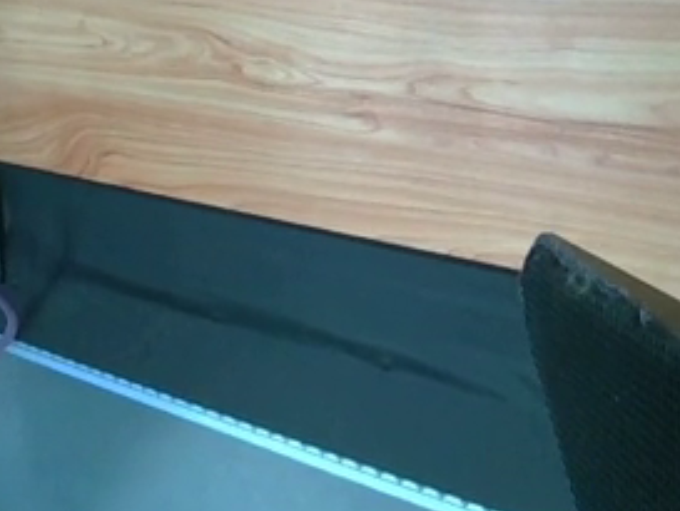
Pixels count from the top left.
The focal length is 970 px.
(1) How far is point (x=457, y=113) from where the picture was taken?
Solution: 412 millimetres
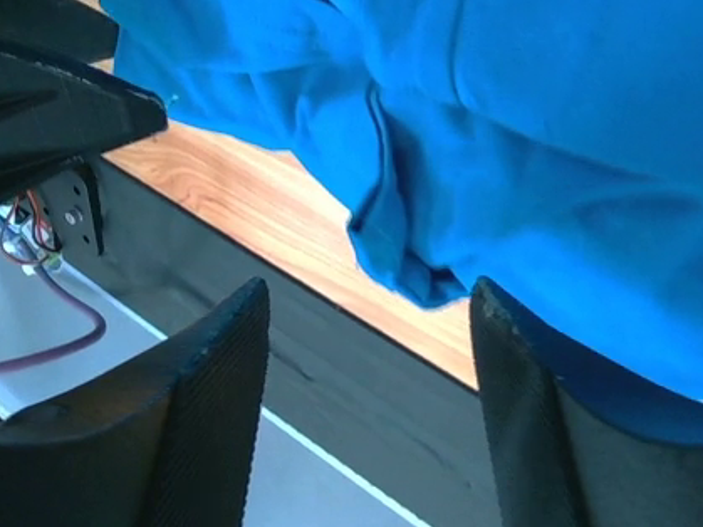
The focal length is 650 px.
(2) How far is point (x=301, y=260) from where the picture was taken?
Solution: 317 millimetres
